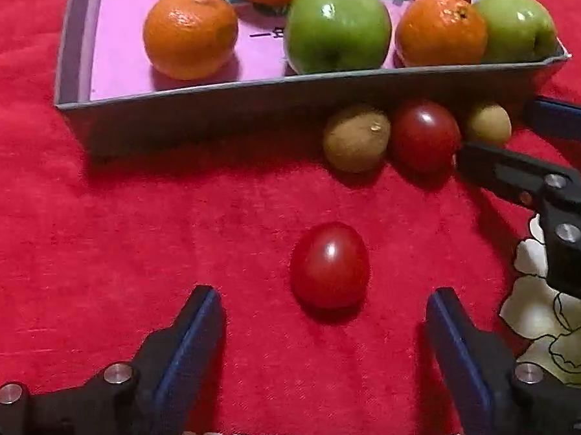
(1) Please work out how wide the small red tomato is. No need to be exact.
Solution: Approximately 3 centimetres
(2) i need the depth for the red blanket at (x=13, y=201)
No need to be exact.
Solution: Approximately 12 centimetres
